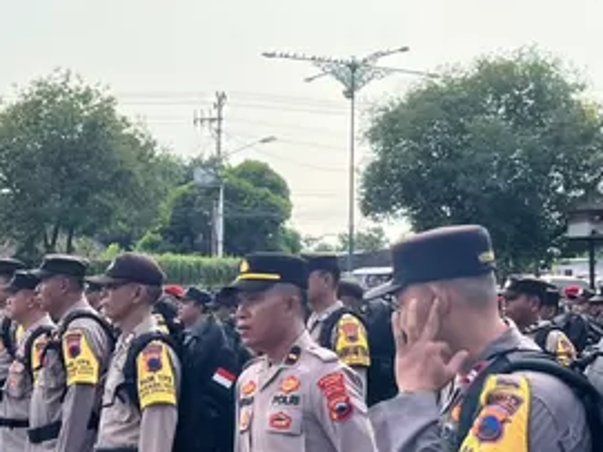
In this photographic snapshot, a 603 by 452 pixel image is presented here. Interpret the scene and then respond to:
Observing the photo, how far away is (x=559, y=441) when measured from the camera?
8.54 feet

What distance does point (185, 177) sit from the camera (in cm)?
7742

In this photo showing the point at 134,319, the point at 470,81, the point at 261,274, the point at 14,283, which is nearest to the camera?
the point at 261,274

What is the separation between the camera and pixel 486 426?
2.59 metres

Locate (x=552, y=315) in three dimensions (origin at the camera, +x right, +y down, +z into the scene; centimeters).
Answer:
(270, 95, 1196)

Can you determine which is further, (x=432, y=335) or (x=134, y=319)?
(x=134, y=319)

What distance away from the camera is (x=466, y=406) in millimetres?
2777

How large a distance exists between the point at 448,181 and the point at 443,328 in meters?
34.8

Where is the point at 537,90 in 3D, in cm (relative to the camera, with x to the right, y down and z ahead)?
(810, -466, 3800)

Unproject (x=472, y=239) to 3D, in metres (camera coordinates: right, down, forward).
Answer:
(0.46, 0.04, 2.98)

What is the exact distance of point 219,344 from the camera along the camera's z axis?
253 inches

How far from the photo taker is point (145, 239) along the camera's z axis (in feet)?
170

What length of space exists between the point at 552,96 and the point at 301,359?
34.8 metres

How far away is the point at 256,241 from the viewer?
72.2 metres

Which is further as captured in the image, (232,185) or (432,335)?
(232,185)

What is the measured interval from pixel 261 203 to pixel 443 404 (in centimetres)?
7149

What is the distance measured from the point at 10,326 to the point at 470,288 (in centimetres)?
632

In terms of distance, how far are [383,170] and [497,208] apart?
4458mm

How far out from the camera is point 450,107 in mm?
38053

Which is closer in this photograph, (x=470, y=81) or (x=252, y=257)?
(x=252, y=257)

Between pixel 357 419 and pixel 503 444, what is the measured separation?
1.71 meters

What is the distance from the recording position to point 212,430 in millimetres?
5774

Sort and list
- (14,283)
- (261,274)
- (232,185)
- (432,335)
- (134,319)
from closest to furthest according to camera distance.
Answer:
(432,335), (261,274), (134,319), (14,283), (232,185)
